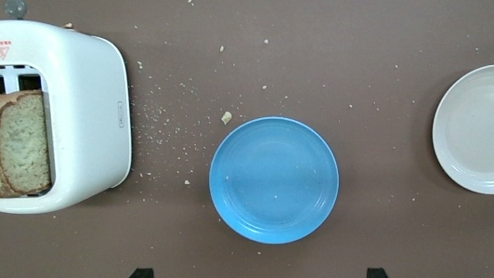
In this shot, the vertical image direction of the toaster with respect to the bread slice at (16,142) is up.
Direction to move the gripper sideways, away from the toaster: right.
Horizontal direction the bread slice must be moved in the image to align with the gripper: right.
